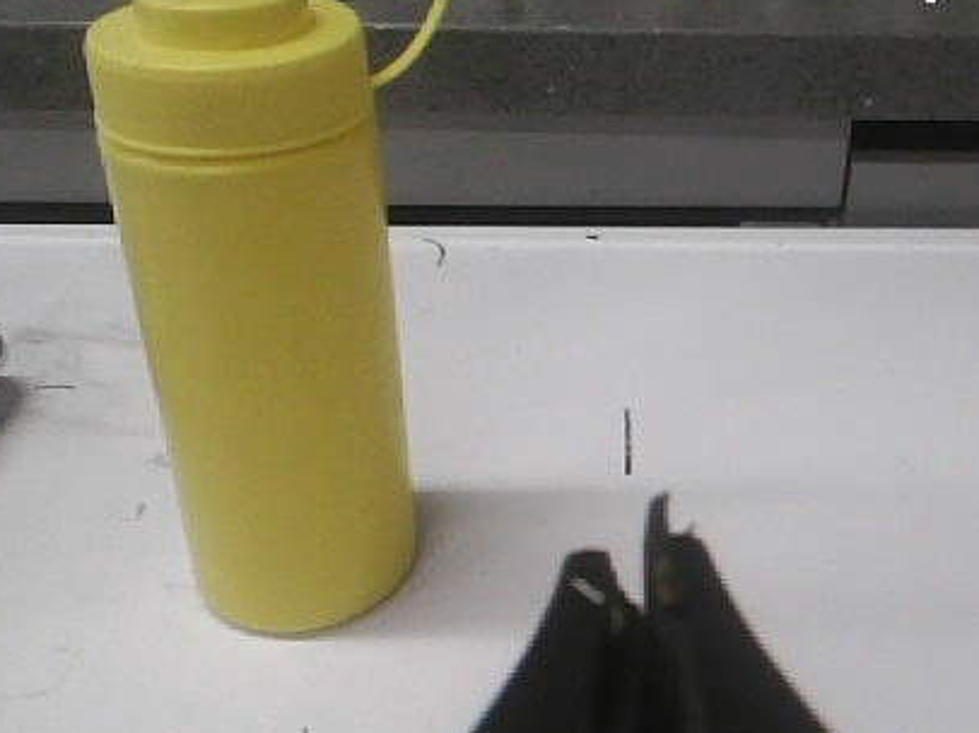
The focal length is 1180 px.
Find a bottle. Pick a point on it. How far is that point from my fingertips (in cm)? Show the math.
Where the fingertips would meet: at (647, 638), depth ≈ 11.7 cm
Bottle: at (235, 116), depth ≈ 24.0 cm
Ahead = object depth − fingertip depth = 24.0 − 11.7 = 12.3 cm
Right of the fingertips ≈ -8.0 cm
Down from the fingertips ≈ -7.1 cm
Total distance = √(ahead² + right² + down²) = √(12.3² + (-8.0)² + (-7.1)²) = 16.3 cm
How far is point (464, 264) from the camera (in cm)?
51.3
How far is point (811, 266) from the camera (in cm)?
51.5
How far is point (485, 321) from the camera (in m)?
0.472
